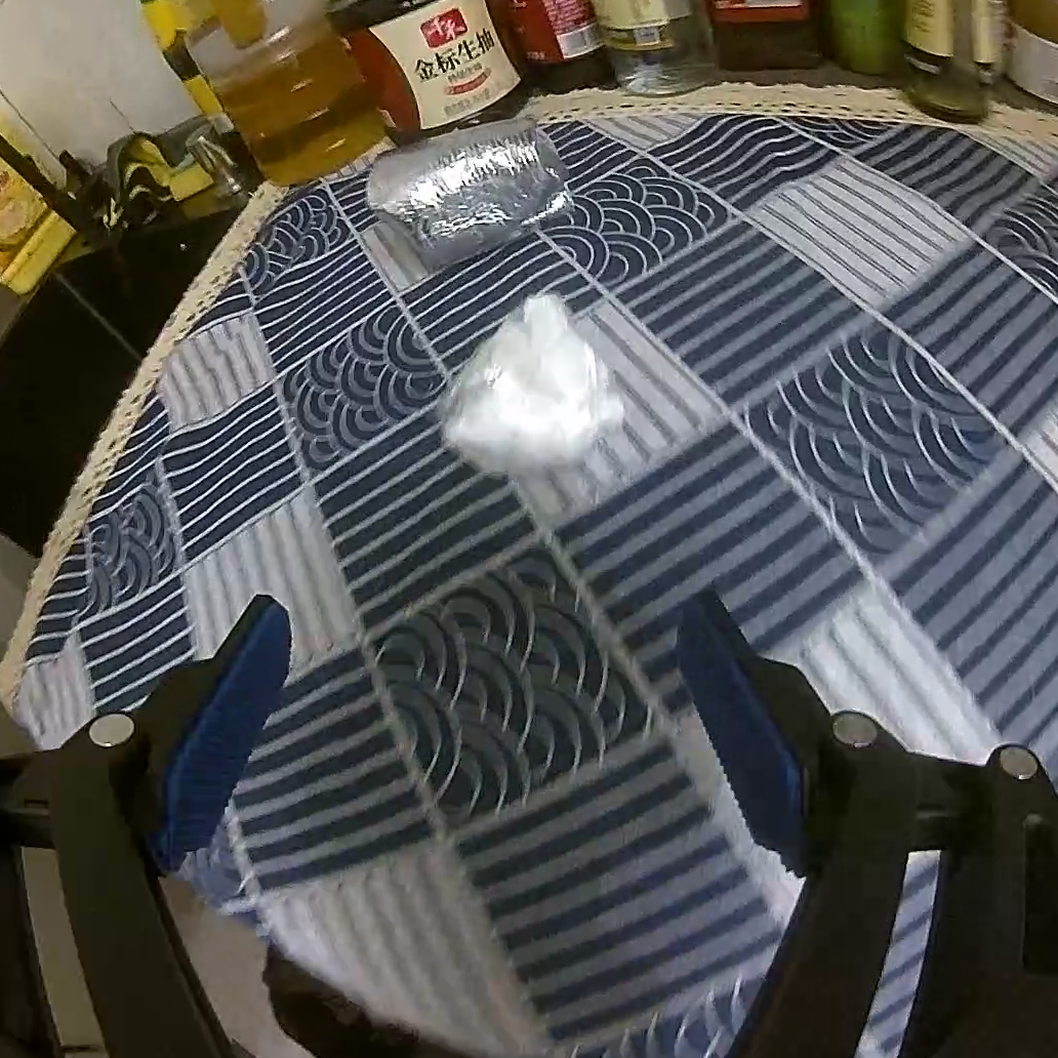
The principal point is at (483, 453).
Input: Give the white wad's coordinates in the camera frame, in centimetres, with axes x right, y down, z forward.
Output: (1.6, -1.5, 18.9)
